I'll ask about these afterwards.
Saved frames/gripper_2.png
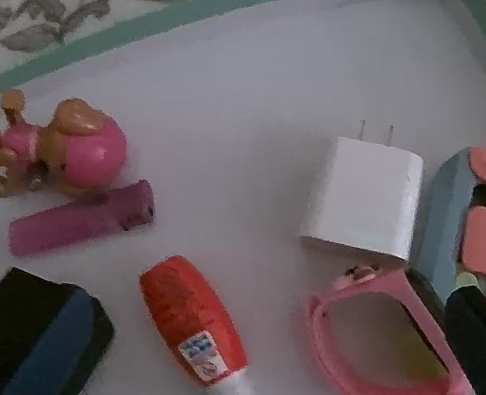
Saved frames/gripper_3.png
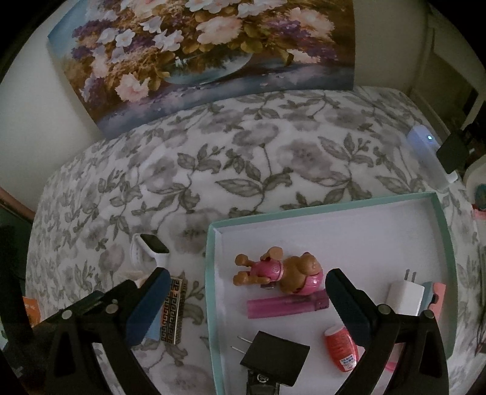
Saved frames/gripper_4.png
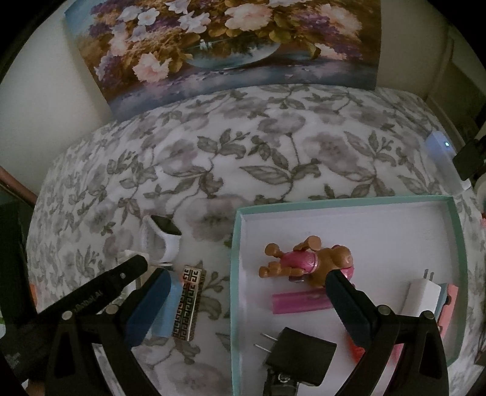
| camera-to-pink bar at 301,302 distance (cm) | 14.9 |
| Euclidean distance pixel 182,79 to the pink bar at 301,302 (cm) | 39.9 |
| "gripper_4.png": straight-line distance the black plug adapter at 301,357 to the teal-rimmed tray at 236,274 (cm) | 9.1 |
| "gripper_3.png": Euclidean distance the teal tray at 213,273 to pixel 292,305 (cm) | 8.2 |
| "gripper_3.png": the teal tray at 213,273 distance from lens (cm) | 17.4 |
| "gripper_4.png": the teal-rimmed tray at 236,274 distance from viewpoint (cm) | 15.4 |
